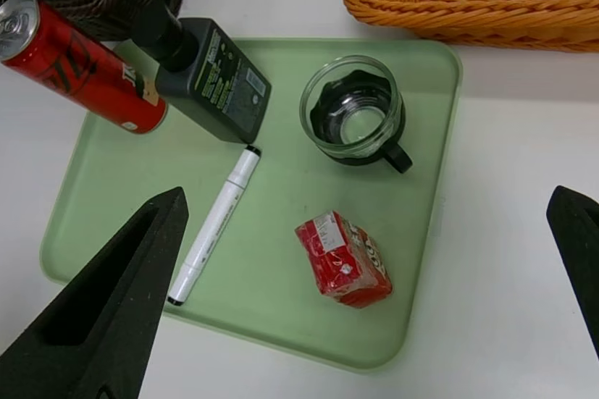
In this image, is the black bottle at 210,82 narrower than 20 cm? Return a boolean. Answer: true
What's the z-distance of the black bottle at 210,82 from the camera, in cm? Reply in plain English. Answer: Its depth is about 35.8 cm.
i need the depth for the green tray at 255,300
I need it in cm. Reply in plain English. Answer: 38.6 cm, roughly.
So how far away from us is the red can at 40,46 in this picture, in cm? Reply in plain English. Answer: Depth: 34.7 cm.
